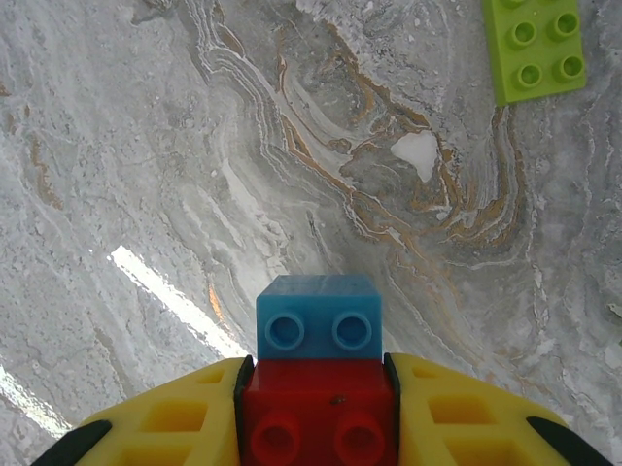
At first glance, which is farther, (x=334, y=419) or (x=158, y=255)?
(x=158, y=255)

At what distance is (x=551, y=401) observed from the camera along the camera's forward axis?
0.565ft

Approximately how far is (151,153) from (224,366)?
0.386 ft

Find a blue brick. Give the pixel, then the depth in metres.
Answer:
(319, 316), 0.092 metres

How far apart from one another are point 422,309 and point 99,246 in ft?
0.492

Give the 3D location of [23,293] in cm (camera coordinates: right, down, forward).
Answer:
(-13.6, 2.8, 17.7)

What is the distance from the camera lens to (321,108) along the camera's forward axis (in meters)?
0.163

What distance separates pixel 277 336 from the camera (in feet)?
0.303

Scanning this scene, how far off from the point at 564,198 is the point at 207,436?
169mm

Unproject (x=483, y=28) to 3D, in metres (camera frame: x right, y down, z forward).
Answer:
(0.072, -0.086, 0.157)

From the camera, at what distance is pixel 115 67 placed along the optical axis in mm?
165

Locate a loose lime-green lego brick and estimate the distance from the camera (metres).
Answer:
(535, 44), 0.148 metres

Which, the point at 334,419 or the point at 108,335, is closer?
the point at 334,419

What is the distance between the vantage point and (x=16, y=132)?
0.556 feet

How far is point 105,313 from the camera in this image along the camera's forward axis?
0.176 m

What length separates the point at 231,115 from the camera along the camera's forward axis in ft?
0.542

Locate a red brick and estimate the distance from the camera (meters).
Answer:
[319,408], 0.075 meters

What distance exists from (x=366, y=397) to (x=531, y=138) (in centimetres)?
14.0

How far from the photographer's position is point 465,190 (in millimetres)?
164
